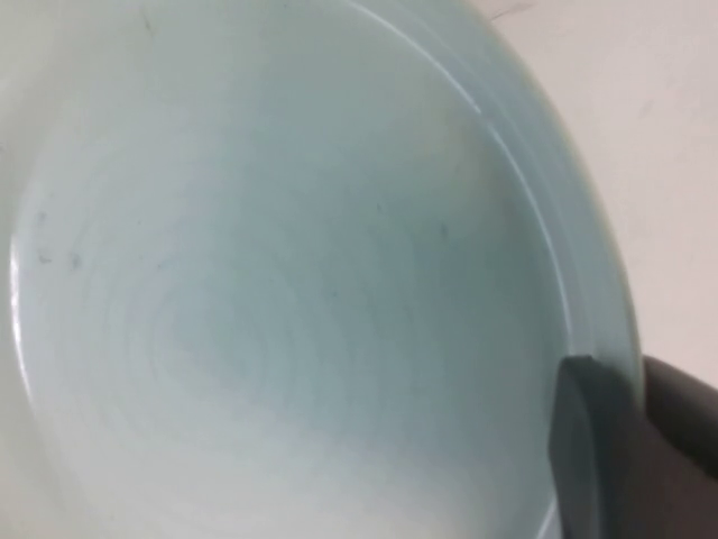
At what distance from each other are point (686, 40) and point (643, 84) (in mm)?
18

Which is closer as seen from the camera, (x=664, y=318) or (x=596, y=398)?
(x=596, y=398)

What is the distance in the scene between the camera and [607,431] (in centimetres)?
8.8

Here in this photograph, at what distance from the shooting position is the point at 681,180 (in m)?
0.215

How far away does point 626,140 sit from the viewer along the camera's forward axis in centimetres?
22.3

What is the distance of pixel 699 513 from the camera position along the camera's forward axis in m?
0.068

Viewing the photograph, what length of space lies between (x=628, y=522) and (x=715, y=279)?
0.167m

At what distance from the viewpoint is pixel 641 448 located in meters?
0.083

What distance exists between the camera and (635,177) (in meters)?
0.222

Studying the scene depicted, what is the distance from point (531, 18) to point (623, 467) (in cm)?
19.8

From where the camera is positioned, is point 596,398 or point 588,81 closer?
point 596,398

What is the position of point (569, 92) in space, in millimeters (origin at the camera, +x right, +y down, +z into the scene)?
(75, -63, 233)

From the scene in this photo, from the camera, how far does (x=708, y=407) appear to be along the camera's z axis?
0.309 feet

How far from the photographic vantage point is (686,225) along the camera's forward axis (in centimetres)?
21.3

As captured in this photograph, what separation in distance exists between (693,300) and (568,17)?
104 mm

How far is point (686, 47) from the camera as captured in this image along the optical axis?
21.6 centimetres

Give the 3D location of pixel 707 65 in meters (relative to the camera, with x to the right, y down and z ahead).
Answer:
(0.111, -0.066, 0.212)

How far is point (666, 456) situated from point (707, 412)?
16 millimetres

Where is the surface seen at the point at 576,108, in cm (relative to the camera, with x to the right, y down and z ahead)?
(7.7, -5.7, 23.1)

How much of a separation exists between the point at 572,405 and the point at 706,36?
0.162 m
